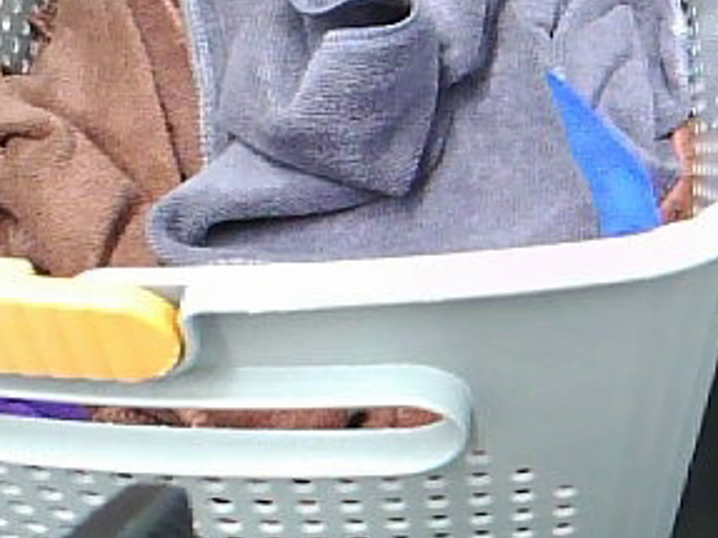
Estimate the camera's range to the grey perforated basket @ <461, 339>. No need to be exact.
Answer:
0.24 metres.
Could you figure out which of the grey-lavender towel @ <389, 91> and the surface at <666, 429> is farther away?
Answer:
The grey-lavender towel @ <389, 91>.
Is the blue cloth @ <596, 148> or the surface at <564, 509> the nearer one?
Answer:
The surface at <564, 509>.
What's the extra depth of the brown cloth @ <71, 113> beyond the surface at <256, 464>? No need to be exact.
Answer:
0.16 metres.
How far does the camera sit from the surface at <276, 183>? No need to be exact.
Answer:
0.40 metres.
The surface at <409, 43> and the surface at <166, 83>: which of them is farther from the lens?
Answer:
The surface at <166, 83>.
